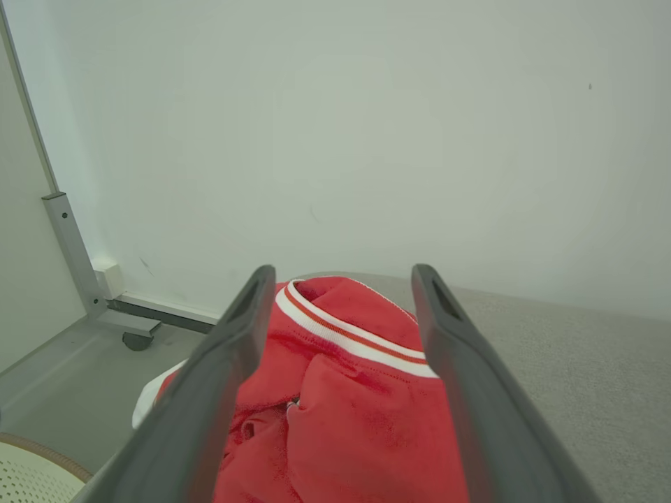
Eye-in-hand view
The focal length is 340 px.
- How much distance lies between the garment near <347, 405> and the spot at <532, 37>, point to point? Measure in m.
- 0.471m
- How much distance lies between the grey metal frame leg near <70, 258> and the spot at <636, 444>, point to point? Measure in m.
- 0.966m
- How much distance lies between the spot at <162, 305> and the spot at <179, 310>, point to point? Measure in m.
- 0.054m
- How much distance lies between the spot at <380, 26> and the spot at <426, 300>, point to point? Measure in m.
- 0.478m
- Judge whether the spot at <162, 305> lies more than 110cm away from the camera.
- nope
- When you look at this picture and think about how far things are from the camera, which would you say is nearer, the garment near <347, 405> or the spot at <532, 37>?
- the garment near <347, 405>
